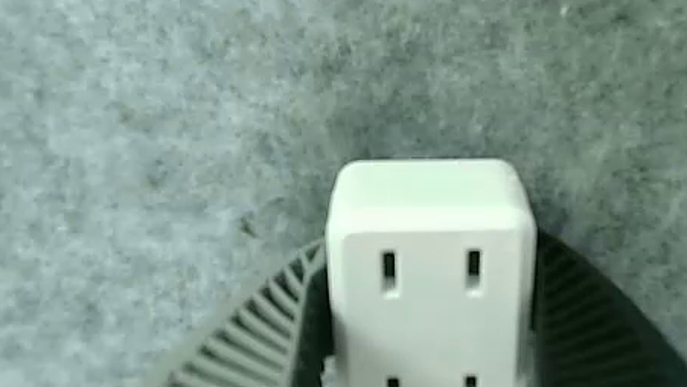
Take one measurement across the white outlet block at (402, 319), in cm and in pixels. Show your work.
Physical span: about 2.9 cm
Edge pixels: (334, 319), (527, 319)
Apparent span = 527 - 334 = 193 px
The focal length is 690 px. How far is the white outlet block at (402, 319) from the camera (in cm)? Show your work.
Depth = focal length * physical span / apparent span = 690 * 2.9 / 193 = 10.4 cm
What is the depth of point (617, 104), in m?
0.12
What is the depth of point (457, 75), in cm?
12.0
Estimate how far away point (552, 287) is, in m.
0.10
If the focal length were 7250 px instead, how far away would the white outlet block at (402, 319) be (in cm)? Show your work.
Depth = focal length * physical span / apparent span = 7250 * 2.9 / 193 = 108.9 cm
